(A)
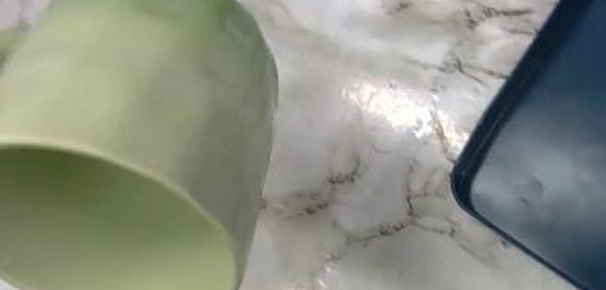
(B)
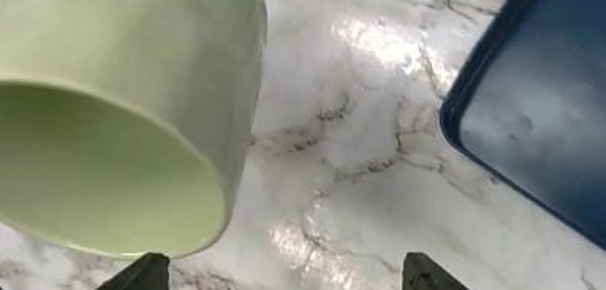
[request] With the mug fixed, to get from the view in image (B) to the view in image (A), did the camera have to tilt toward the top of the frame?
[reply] Yes.
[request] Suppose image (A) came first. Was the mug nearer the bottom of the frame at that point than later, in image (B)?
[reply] Yes.
